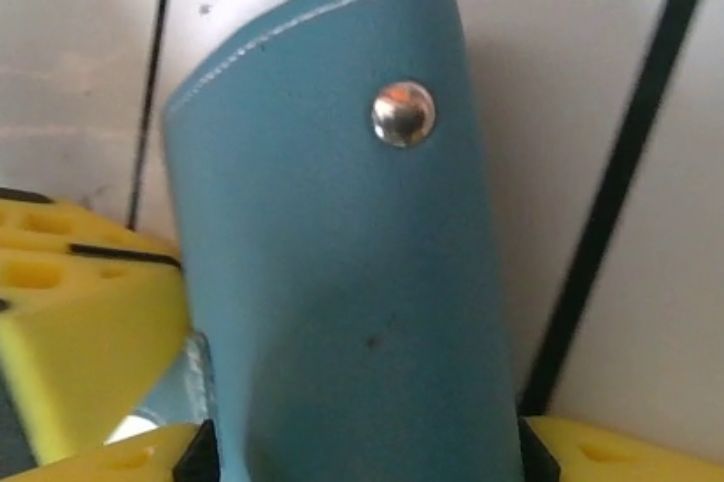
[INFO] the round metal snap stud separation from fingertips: 4.8 cm
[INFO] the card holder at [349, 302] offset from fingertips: 0.2 cm left; 2.7 cm up; 0.3 cm back
